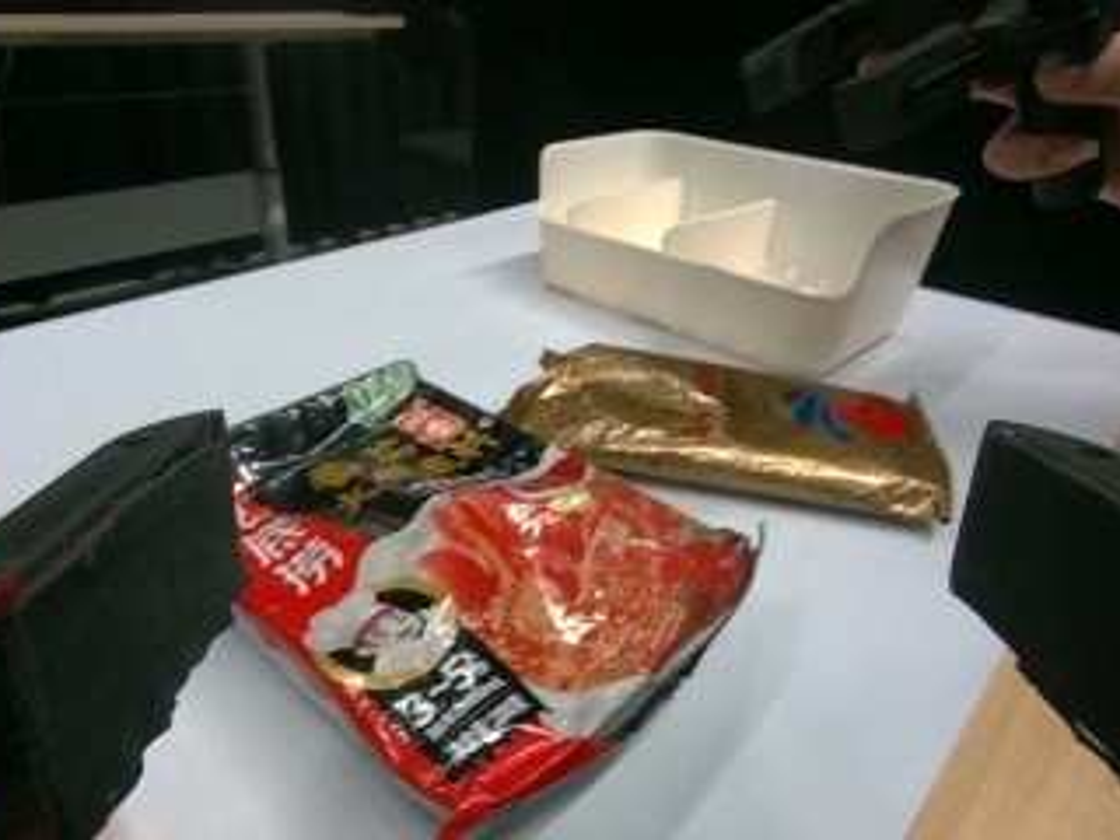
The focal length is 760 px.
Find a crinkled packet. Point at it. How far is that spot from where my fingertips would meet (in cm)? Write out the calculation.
Where the fingertips would meet: at (590, 471), depth ≈ 11.4 cm
Crinkled packet: at (670, 418), depth ≈ 34.0 cm
Forward = object depth − fingertip depth = 34.0 − 11.4 = 22.6 cm
Right of the fingertips ≈ 5.5 cm
Down from the fingertips ≈ -0.9 cm
Total distance = √(forward² + right² + down²) = √(22.6² + 5.5² + (-0.9)²) = 23.3 cm
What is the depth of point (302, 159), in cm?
241.8
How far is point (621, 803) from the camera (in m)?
0.205
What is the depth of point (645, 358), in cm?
37.6
